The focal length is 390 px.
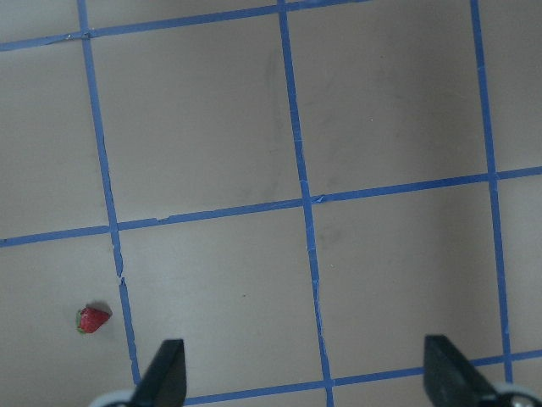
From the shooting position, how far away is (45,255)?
49.2 cm

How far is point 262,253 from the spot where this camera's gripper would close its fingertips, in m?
0.336

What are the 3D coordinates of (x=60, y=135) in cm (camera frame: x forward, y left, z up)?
(48.2, 26.0, 8.6)

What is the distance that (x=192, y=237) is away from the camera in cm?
49.3

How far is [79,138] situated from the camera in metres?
0.483

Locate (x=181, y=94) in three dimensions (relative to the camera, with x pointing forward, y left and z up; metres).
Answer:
(0.481, 0.111, 0.135)

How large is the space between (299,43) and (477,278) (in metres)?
0.370

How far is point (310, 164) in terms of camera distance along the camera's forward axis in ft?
1.604

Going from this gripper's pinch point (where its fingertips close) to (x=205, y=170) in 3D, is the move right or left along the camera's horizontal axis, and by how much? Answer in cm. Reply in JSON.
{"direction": "left", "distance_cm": 9.5}

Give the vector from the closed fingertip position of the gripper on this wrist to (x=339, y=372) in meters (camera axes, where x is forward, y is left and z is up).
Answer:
(0.348, -0.074, -0.159)

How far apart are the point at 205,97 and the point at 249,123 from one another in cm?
6.2

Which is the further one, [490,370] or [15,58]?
[490,370]

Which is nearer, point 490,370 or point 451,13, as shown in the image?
point 451,13

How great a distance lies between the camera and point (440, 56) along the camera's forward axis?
18.93 inches

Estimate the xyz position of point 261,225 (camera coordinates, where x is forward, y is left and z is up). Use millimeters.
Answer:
(493, 14, -25)

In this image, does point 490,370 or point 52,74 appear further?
point 490,370

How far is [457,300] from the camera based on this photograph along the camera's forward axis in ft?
1.650

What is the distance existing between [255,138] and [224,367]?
0.295 metres

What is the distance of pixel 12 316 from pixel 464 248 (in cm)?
58.1

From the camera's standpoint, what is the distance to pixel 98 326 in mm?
484

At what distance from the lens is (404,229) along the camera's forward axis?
49.6 cm

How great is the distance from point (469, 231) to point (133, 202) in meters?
0.424

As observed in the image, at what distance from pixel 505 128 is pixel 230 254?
377 mm

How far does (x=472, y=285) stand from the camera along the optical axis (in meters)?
0.502

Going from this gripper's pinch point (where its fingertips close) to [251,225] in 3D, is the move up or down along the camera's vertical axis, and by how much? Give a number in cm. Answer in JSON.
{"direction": "up", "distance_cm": 3.1}
